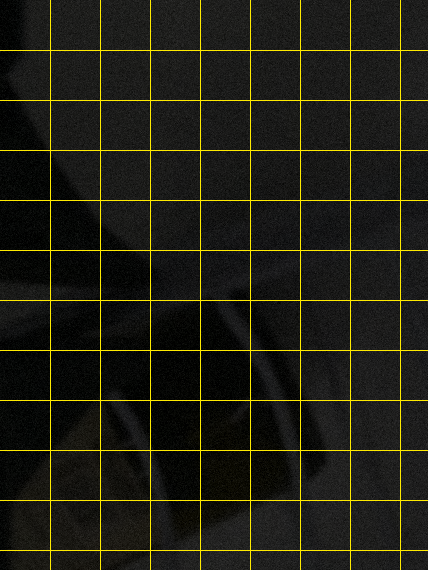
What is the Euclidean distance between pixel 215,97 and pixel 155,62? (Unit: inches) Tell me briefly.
Straight-line distance, pixel 215,97 to pixel 155,62: 1.1 inches.
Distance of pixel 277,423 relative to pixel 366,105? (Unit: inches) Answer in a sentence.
The estimated distance from pixel 277,423 to pixel 366,105 is 5.0 inches.
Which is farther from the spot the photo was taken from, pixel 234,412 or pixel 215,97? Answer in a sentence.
Of pixel 234,412 and pixel 215,97, the one with the larger depth is pixel 215,97.
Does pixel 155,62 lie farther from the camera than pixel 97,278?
yes
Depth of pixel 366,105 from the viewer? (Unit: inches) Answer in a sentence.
The camera is separated from pixel 366,105 by 10.1 inches.
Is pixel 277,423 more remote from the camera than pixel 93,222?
yes
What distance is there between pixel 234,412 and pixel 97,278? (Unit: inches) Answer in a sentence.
The Euclidean distance from pixel 234,412 to pixel 97,278 measures 4.1 inches.
